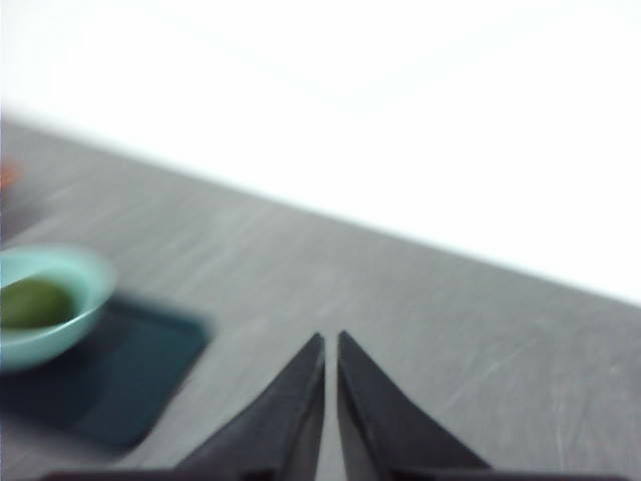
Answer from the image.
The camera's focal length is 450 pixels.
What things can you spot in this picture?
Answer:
I can see a teal bowl holding a dark green rounded item, a dark flat tray or mat, a grey surface, a bit of something reddish-orange at the left edge, and black gripper fingers.
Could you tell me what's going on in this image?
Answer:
A gripper's black fingers point out over a mostly empty grey surface, with a teal bowl containing a dark green item off to the left and a bright white background behind.
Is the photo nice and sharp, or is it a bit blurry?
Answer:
It is quite blurry overall, and the white background looks very bright and washed out.
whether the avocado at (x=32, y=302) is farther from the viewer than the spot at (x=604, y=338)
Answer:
No
